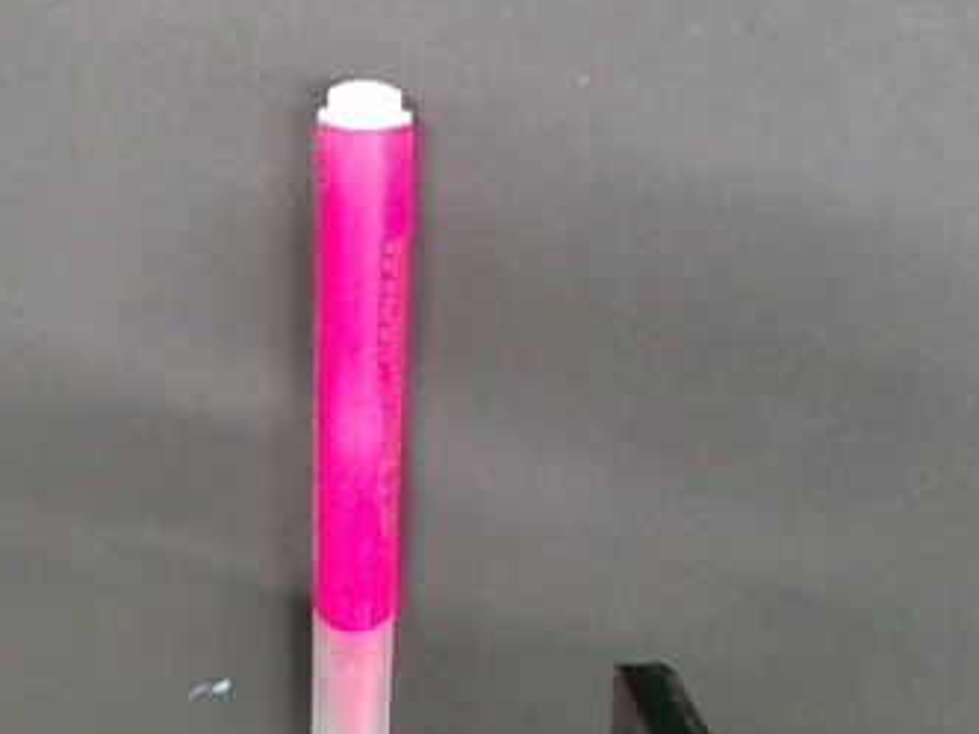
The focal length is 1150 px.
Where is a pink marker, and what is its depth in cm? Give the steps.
Pixel: (364, 137)
Opposite edges: (313, 437), (399, 438)
Apparent span = sqrt((399 - 313)^2 + (438 - 437)^2) = 86 px
Physical span ≈ 1.5 cm
Depth = focal length * physical span / apparent span = 1150 * 1.5 / 86 = 20.1 cm
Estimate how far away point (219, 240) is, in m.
0.198
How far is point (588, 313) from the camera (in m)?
0.199
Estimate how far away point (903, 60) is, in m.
0.185
